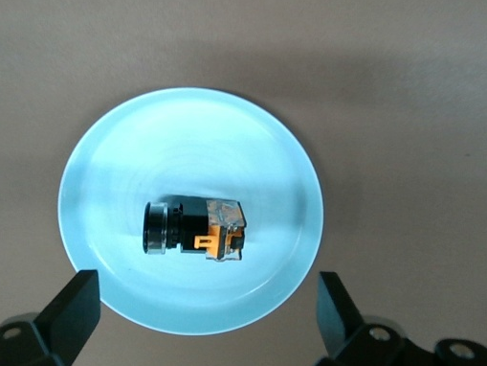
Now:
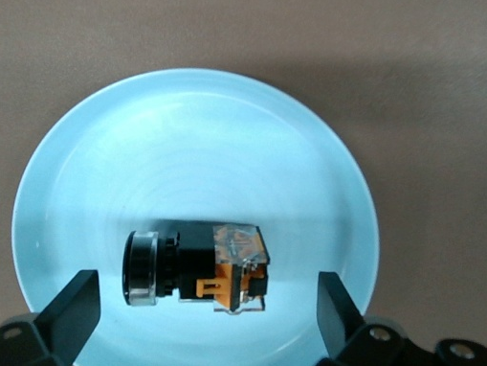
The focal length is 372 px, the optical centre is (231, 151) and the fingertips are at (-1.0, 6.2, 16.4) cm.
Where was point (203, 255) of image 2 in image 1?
[200, 219]
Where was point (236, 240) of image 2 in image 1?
[223, 210]
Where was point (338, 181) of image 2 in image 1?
[295, 168]
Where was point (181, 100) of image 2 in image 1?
[186, 107]
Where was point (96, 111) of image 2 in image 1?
[122, 115]
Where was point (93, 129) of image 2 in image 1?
[119, 127]
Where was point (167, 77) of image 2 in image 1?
[177, 93]
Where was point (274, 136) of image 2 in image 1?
[251, 135]
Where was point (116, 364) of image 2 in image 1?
[132, 301]
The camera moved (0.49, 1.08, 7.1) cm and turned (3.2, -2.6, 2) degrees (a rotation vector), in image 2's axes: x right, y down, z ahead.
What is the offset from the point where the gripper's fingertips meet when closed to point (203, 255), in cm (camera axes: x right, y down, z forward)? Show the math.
In image 1: (200, 219)
Lens distortion: small
Without the rotation = (200, 219) rotated by (-3.2, 2.6, -2) degrees = (219, 241)
Parallax in x = 219 − 203 = 16 px
Pixels from centre = 219 − 231 = -12 px
Depth = (focal length × move right − pixels from centre × move ahead) ÷ parallax = (372 × 0.49 − (-12) × 7.1) ÷ 16 = (182.28 − (-85.2)) ÷ 16 = 267.48 ÷ 16 = 16.7 cm
Right of the camera = (x − centre x) × depth ÷ focal length = (203 − 231) × 16.7 ÷ 372 = -1.3 cm
Down from the camera = (y − centre y) × depth ÷ focal length = (255 − 151) × 16.7 ÷ 372 = 4.7 cm
Offset = (right, down, depth) − fingertips = (-1.3, 4.7, 16.7) − (-1.0, 6.2, 16.4) = (-0.3, -1.5, 0.3) cm
Between the fingers? maybe
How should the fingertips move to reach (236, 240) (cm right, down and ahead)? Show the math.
In image 1: (223, 210)
Lens distortion: small, but the parallax is too slight for a reliable depth
Depth ≈ 18.4 cm
Right of the camera = (x − centre x) × depth ÷ focal length = (236 − 231) × 18.4 ÷ 372 = 0.2 cm
Down from the camera = (y − centre y) × depth ÷ focal length = (240 − 151) × 18.4 ÷ 372 = 4.4 cm
Offset = (right, down, depth) − fingertips = (0.2, 4.4, 18.4) − (-1.0, 6.2, 16.4) = (1.2, -1.8, 2.0) cm
Between the fingers? no
